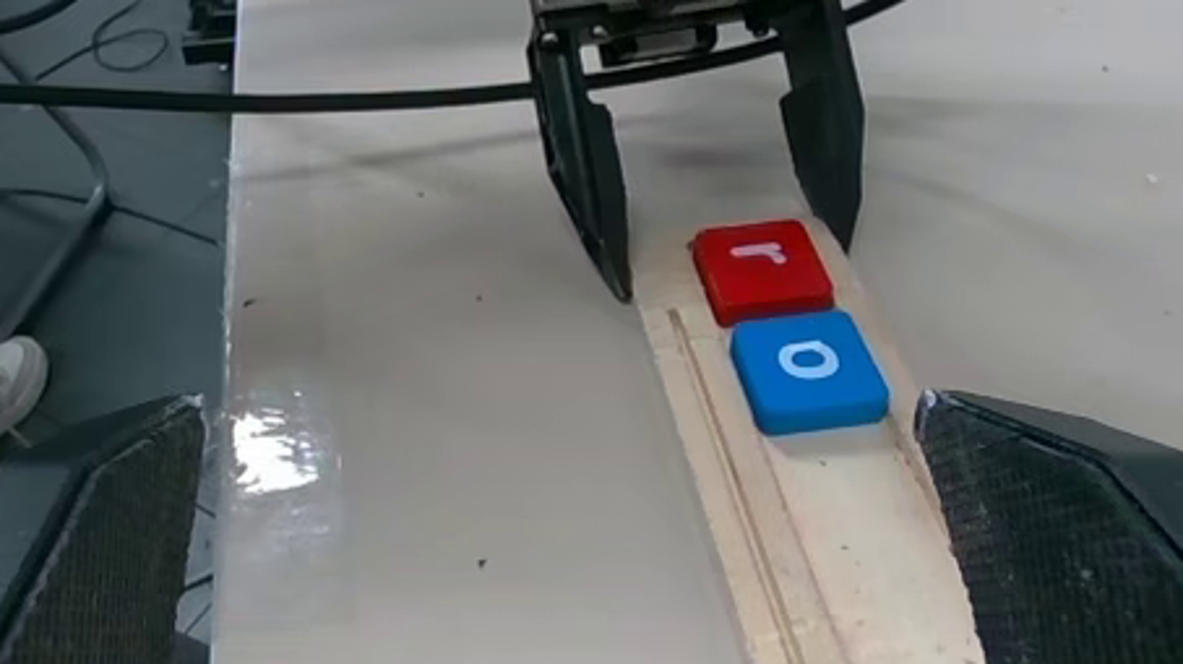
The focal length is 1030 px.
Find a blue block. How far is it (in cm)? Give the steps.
Location: (809, 373)
Opposite edges: (741, 382), (873, 363)
Span in pixels = sqrt((873 - 741)^2 + (382 - 363)^2) = 133 px
Physical span ≈ 3.3 cm
Distance = focal length * physical span / span in pixels = 1030 * 3.3 / 133 = 25.6 cm
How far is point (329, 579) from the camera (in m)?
0.227
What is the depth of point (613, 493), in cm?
23.8
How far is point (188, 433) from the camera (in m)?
0.095
